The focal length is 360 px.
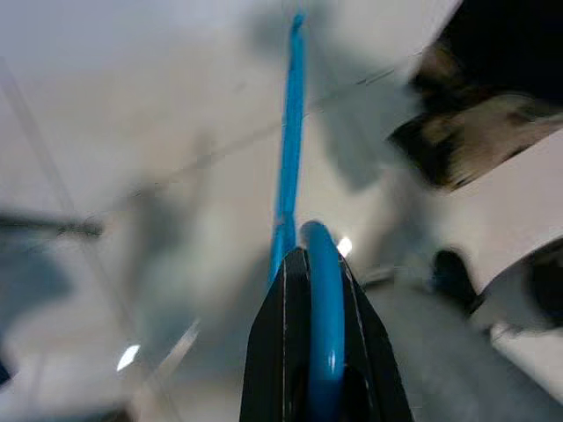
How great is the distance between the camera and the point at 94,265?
26.67 inches

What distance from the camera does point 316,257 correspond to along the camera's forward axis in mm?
83

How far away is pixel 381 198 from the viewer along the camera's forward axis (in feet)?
2.143

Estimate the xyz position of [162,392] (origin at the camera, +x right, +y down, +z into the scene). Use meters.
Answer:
(-0.223, 0.342, 0.662)

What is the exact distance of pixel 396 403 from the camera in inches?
2.59

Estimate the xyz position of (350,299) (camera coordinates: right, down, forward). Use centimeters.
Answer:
(1.5, 2.1, 8.2)

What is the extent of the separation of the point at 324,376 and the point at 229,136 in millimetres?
636

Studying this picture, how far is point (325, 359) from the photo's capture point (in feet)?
0.214

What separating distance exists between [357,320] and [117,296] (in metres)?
0.701

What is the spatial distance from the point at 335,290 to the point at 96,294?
71.9cm

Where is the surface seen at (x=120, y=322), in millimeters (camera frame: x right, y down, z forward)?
(-306, 215, 676)

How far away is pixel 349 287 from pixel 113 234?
2.240 feet

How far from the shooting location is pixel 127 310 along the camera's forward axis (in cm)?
67.8

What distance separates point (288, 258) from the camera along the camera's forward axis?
3.83 inches

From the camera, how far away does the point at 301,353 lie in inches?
2.74

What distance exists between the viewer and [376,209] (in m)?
0.651
